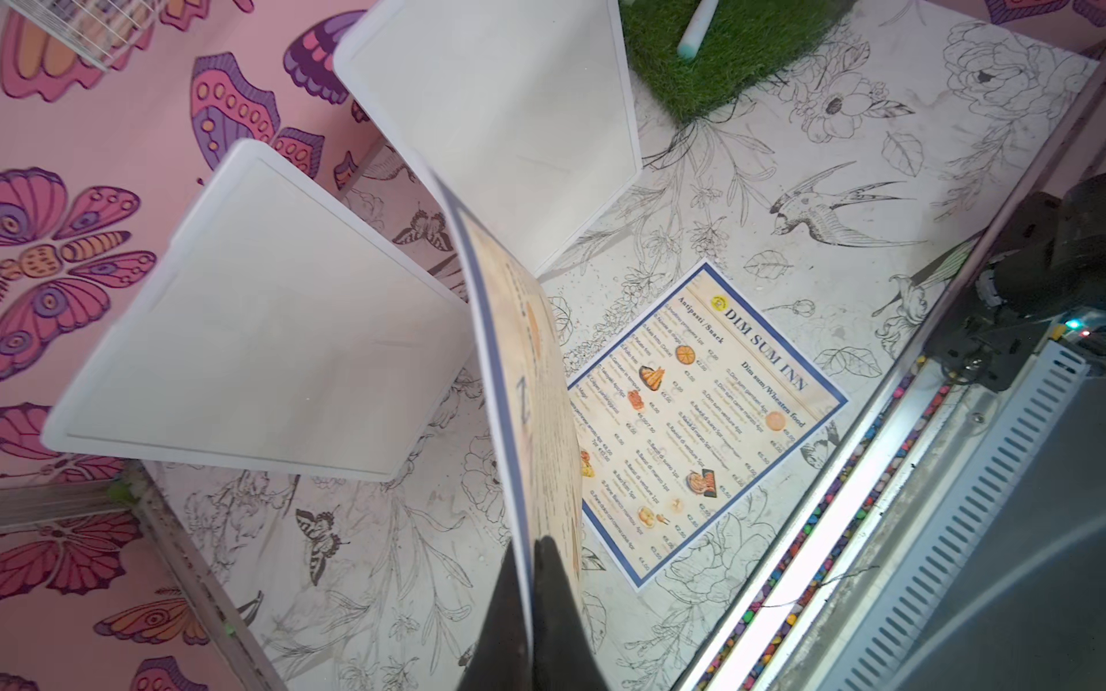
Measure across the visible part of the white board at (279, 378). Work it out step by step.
Physical size ≈ 30.4 cm
Opposite edges: (143, 286), (402, 462)
Apparent size = sqrt((402 - 143)^2 + (462 - 286)^2) = 313 px
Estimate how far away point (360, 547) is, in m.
0.490
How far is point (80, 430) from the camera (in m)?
0.255
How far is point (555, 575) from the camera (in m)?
0.075
